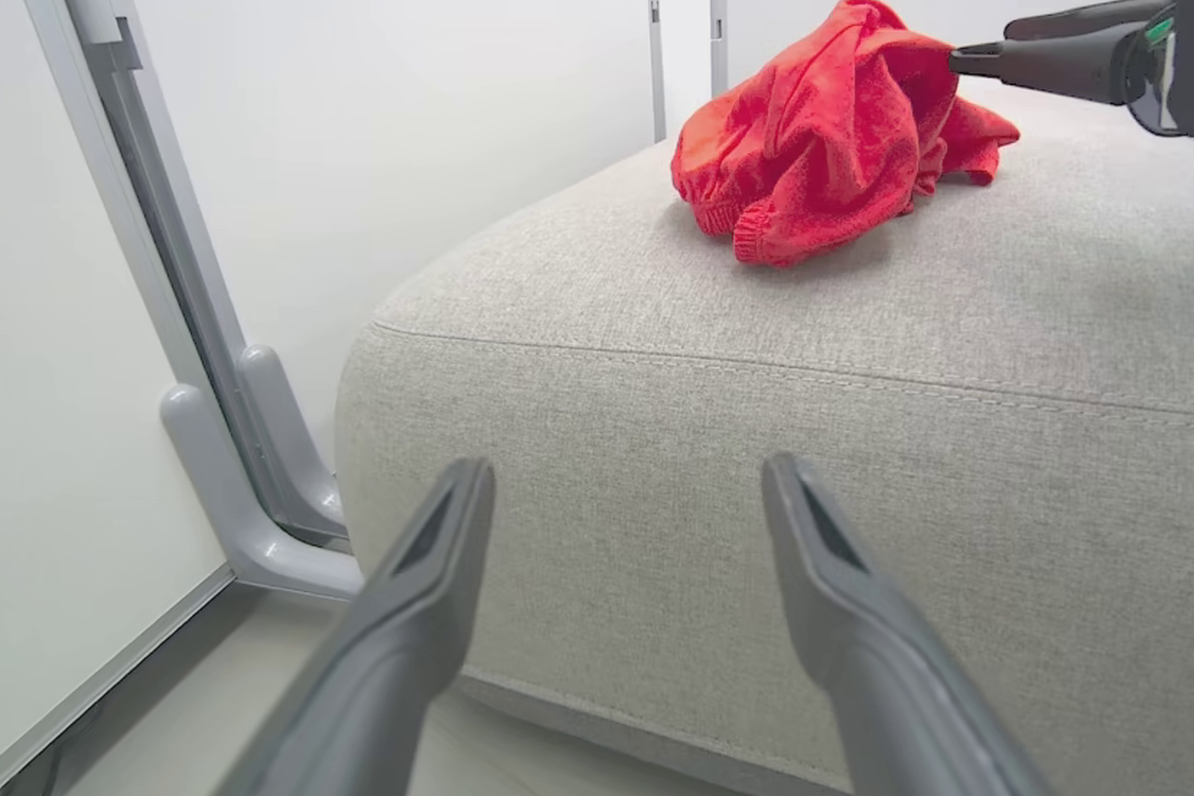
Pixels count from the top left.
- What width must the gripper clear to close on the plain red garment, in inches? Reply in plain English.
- In reality, the plain red garment is 3.3 inches wide.
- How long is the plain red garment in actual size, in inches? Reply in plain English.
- The estimate for the length of the plain red garment is 4.7 inches.
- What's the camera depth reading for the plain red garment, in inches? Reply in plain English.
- The depth of the plain red garment is 11.0 inches.
